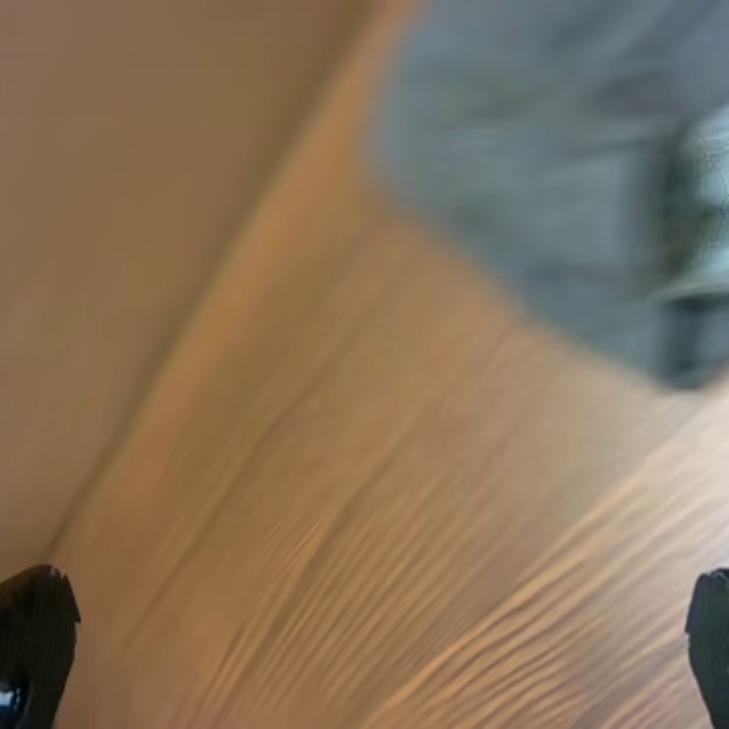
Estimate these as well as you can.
the grey cloth at pixel (610,132) lateral side relative to the gripper	right
the grey cloth at pixel (610,132) along-axis offset from the fingertips (centimetres)	20.7
